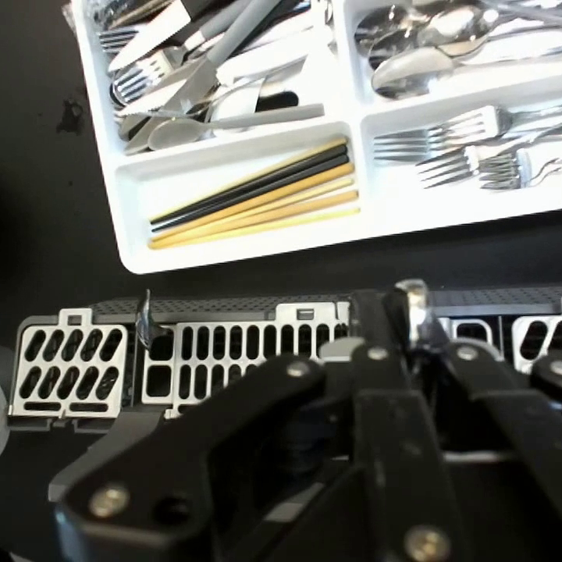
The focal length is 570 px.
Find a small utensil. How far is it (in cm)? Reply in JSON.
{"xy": [180, 131], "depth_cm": 49.3}
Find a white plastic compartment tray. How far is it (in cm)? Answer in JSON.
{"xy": [156, 180], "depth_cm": 53.2}
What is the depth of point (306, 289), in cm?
52.4
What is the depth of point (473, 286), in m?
0.490
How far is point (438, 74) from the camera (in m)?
0.457
